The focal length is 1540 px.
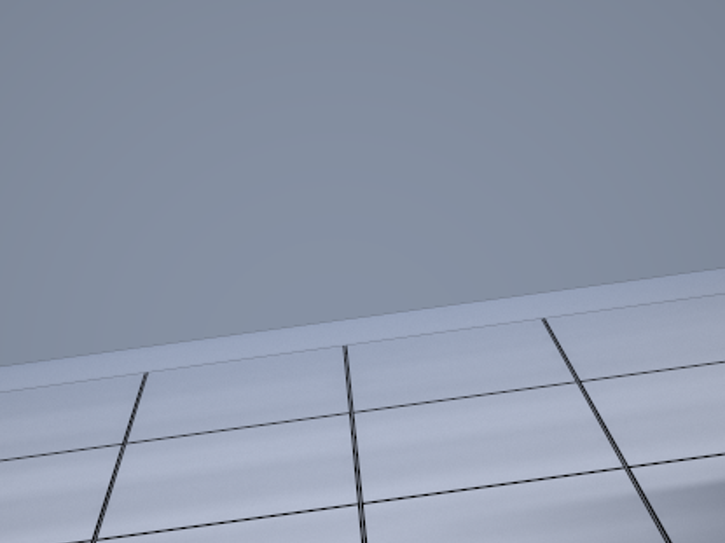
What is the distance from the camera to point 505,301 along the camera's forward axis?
493 centimetres

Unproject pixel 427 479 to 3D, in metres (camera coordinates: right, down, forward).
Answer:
(0.15, 0.47, 3.61)

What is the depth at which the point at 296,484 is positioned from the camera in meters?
3.68

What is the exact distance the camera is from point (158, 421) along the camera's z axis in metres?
4.24

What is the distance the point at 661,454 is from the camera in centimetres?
357

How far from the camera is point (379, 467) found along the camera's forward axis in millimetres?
3715

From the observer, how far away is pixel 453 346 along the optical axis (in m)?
4.54

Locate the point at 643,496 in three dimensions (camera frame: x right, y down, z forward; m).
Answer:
(0.60, 0.48, 3.36)

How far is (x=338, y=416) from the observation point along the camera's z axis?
161 inches

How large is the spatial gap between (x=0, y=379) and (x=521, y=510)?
2062mm

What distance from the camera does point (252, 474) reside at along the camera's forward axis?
378 centimetres

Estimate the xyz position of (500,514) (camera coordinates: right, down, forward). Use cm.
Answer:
(30, 52, 337)

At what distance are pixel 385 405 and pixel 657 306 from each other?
3.32 feet

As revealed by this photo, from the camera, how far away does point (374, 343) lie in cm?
467

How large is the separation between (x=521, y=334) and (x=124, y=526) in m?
1.47
